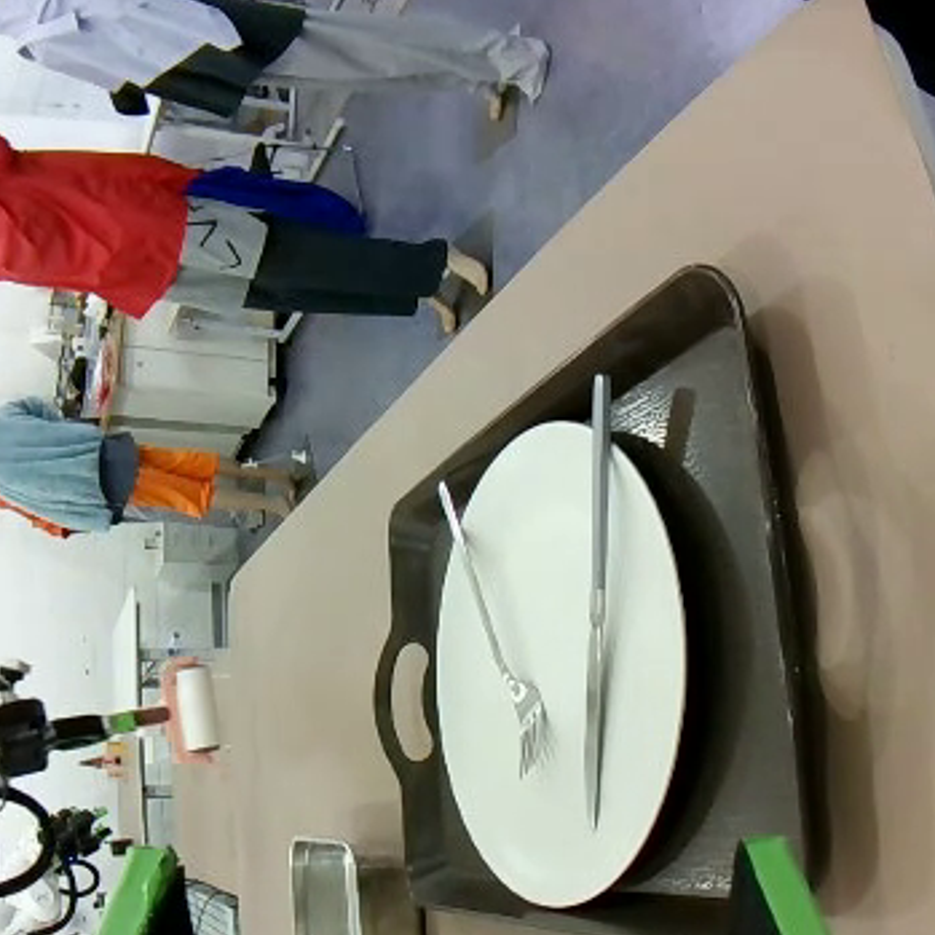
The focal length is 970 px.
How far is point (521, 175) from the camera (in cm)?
232.4
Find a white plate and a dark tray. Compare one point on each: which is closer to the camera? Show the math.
White plate: pixel (526, 518), depth ≈ 55.1 cm
Dark tray: pixel (695, 392), depth ≈ 43.8 cm
Depths: 43.8 < 55.1
Answer: dark tray
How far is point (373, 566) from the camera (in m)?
0.828
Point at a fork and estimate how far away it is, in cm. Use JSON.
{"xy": [526, 700], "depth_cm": 54.7}
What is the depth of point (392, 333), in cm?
299.4
